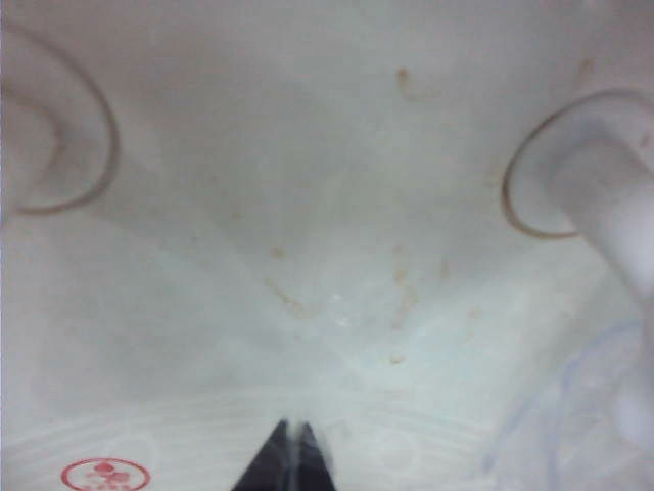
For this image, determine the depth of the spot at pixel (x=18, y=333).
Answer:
Close to 97 mm.
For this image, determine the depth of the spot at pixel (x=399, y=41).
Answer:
Close to 71 mm.
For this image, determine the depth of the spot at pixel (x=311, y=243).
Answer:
Close to 93 mm.
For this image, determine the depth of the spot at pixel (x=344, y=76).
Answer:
Close to 73 mm.
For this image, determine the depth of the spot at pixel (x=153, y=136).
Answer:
Close to 75 mm.
